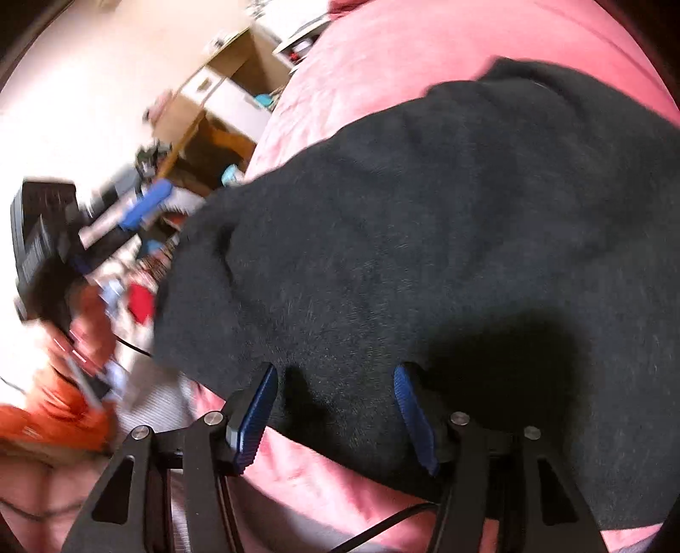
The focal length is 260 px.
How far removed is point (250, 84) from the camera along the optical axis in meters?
1.546

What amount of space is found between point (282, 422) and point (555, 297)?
148 millimetres

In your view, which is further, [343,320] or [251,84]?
[251,84]

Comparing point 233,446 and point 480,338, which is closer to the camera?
point 233,446

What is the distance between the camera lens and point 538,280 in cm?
9.1

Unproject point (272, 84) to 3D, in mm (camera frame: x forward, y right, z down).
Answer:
(1618, -539, -1778)

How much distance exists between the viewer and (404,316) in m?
0.121

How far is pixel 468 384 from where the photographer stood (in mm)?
95

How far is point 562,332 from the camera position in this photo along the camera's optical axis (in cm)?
7.9

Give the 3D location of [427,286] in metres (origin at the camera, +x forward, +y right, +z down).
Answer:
(0.118, 0.042, -0.006)

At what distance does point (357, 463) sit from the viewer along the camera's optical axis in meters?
0.105

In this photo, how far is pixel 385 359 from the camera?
0.392 ft

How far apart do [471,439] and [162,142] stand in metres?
1.836

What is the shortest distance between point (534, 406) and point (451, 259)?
77 mm

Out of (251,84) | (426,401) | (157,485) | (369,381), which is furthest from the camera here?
(251,84)

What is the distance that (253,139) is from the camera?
1.274m

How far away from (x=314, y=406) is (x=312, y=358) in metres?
0.025
